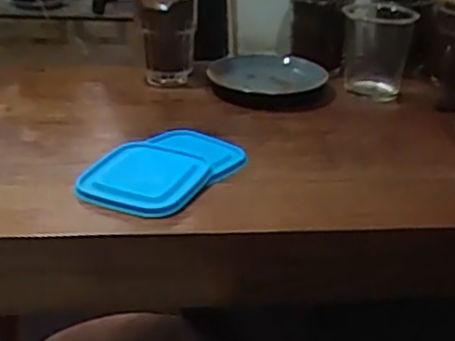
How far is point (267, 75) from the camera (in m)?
0.734
